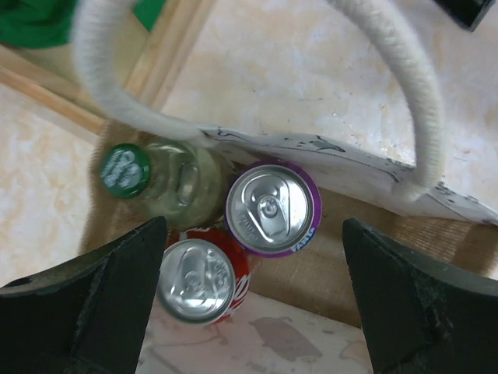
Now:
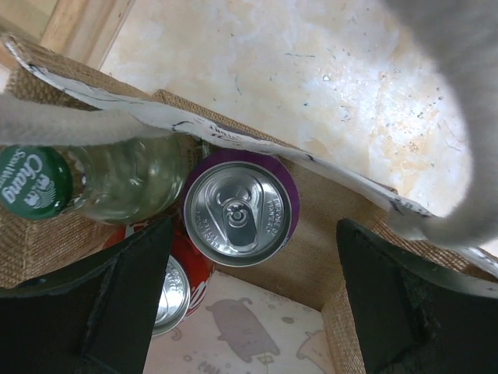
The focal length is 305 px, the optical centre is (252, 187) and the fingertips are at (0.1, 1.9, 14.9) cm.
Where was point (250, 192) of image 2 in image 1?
[278, 190]
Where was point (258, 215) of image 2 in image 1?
[286, 208]
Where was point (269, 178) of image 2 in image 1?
[293, 178]
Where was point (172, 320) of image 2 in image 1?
[218, 311]
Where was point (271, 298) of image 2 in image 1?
[311, 317]
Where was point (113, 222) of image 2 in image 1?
[169, 223]
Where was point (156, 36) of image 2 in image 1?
[195, 99]
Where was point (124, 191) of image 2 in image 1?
[179, 193]
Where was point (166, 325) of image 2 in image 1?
[212, 316]
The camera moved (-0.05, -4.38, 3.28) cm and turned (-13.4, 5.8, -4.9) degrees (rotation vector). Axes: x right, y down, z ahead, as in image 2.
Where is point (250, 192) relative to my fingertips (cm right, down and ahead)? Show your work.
In image 1: (278, 190)
Lens distortion: small
Corrected for the turn = (278, 190) rotated by (13.4, -5.8, 4.9) degrees = (250, 119)
Disparity in y = 119 − 192 = -73 px
Pixels from centre = 119 − 187 = -68 px
Depth = (focal length × move down − pixels from centre × move ahead) / disparity = (305 × (-4.38) − (-68) × 3.28) / (-73) = (-1335.9 − (-223.04)) / (-73) = -1112.86 / (-73) = 15.2 cm
Right of the camera = (x − centre x) × depth / focal length = (250 − 252) × 15.2 / 305 = -0.1 cm
Down from the camera = (y − centre y) × depth / focal length = (192 − 187) × 15.2 / 305 = 0.2 cm
From the fingertips = (right, down, depth) − fingertips = (-0.1, 0.2, 15.2) − (0.1, 1.9, 14.9) = (-0.2, -1.7, 0.3) cm
Between the fingers? no
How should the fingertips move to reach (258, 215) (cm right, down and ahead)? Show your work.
In image 1: (286, 208)
Lens distortion: small
Corrected for the turn = (286, 208) rotated by (13.4, -5.8, 4.9) degrees = (256, 138)
Disparity in y = 138 − 215 = -77 px
Pixels from centre = 138 − 187 = -49 px
Depth = (focal length × move down − pixels from centre × move ahead) / disparity = (305 × (-4.38) − (-49) × 3.28) / (-77) = (-1335.9 − (-160.72)) / (-77) = -1175.18 / (-77) = 15.3 cm
Right of the camera = (x − centre x) × depth / focal length = (258 − 252) × 15.3 / 305 = 0.3 cm
Down from the camera = (y − centre y) × depth / focal length = (215 − 187) × 15.3 / 305 = 1.4 cm
From the fingertips = (right, down, depth) − fingertips = (0.3, 1.4, 15.3) − (0.1, 1.9, 14.9) = (0.2, -0.5, 0.4) cm
Between the fingers? maybe
